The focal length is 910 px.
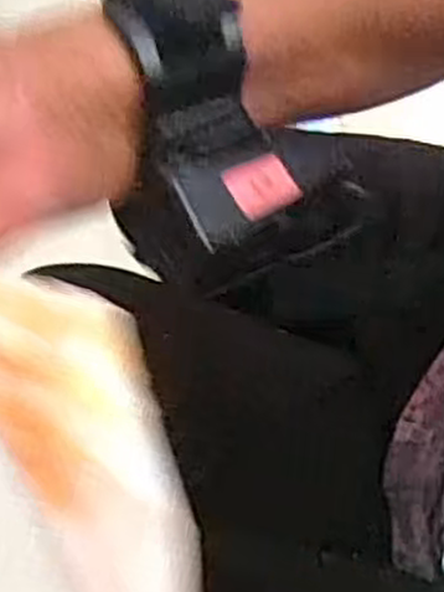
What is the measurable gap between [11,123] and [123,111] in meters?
0.035

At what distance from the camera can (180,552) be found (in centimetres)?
20.1

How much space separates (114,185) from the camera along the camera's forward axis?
267mm

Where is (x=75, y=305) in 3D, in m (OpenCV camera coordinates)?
(-0.035, 0.002, 0.219)

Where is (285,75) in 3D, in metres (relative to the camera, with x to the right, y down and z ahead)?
(0.020, -0.070, 0.287)

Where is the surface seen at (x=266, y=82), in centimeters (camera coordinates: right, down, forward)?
(1.4, -6.7, 28.4)

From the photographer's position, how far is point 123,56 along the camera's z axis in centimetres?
25.6

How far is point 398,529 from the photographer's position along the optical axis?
378mm

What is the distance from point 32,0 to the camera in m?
1.347

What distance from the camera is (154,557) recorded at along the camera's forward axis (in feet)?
0.650

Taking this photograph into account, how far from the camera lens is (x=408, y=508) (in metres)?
0.380

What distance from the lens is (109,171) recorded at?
0.263 meters

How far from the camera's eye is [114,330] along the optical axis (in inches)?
8.68

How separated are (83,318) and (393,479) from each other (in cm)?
21.5
